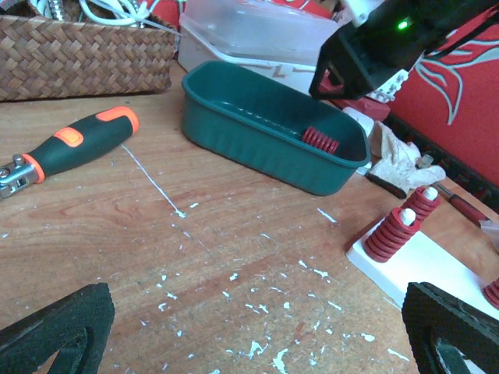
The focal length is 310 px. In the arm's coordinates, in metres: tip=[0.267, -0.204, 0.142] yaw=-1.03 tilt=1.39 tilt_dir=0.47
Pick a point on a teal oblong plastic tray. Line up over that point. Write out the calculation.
Teal oblong plastic tray: at (239, 116)
Spot straight below the gripper: below the image
Error right in the image ≈ -0.001 m
Error up in the image ≈ 0.256 m
Image right, in the arm's axes = (cos(yaw), sin(yaw)) = (cos(-1.03), sin(-1.03)) = (0.515, -0.857)
Image up, in the arm's axes = (-sin(yaw), cos(yaw)) = (0.857, 0.515)
Move = error right · image right + error up · image up = -0.001 · (0.515, -0.857) + 0.256 · (0.857, 0.515) = (0.219, 0.133) m
New position = tip + move = (0.267, -0.204) + (0.219, 0.133) = (0.486, -0.071) m
Distance to move = √(0.219² + 0.133²) = 0.256 m
Already lined up (within 0.02 m)? 0.256 ≥ 0.02, so no
